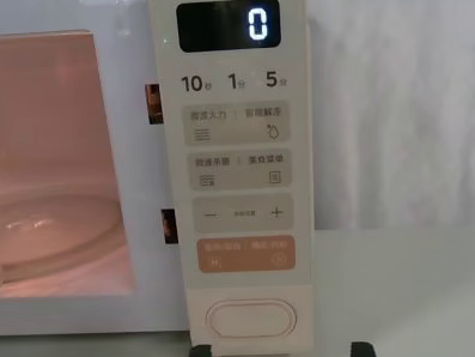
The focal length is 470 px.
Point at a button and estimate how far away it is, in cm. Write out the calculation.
Pixel: (253, 318)
Edge pixels: (206, 320), (296, 317)
Size in pixels = √((296 − 206)² + (320 − 317)²) = 90 px
Physical size ≈ 5.7 cm
Distance from the camera = focal length × physical size ÷ size in pixels = 470 × 5.7 ÷ 90 = 29.8 cm
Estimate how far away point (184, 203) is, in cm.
27.5
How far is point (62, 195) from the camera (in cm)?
52.9
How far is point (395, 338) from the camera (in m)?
0.34
